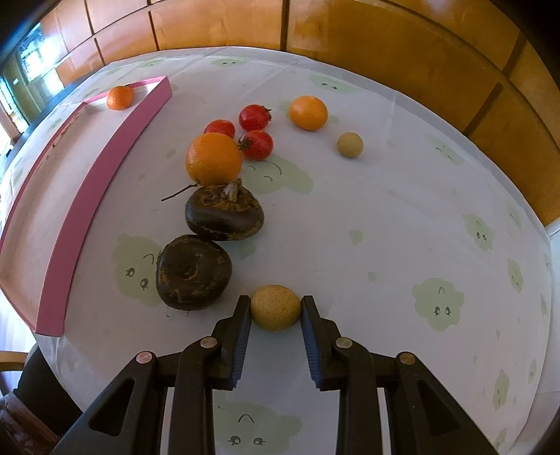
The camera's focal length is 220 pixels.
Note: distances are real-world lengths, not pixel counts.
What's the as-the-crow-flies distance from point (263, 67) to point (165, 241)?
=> Roughly 28.7 cm
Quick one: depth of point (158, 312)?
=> Roughly 12.0 cm
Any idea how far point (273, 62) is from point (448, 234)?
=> Roughly 33.9 cm
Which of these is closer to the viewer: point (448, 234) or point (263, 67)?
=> Point (448, 234)
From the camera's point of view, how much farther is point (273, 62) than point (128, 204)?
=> Roughly 10.3 cm
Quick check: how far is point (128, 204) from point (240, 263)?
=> Roughly 11.0 cm
